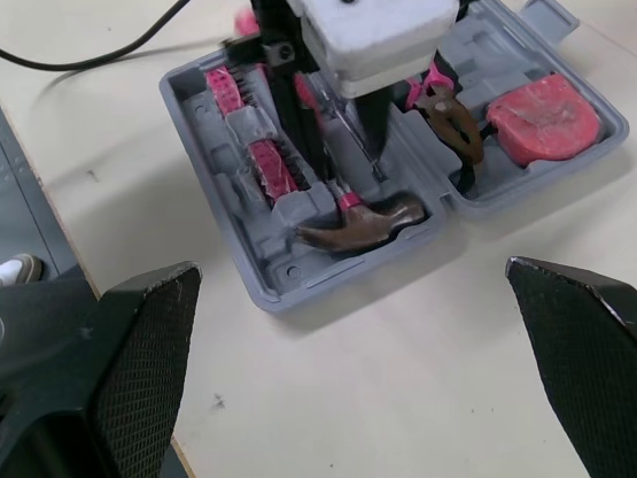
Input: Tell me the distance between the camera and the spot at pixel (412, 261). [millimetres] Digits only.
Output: 262
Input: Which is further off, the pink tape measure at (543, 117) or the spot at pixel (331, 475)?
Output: pink tape measure at (543, 117)
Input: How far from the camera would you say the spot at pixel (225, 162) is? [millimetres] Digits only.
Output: 297
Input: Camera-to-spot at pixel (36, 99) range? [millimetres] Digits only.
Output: 357
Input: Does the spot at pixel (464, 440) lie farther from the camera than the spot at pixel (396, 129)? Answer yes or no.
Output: No.
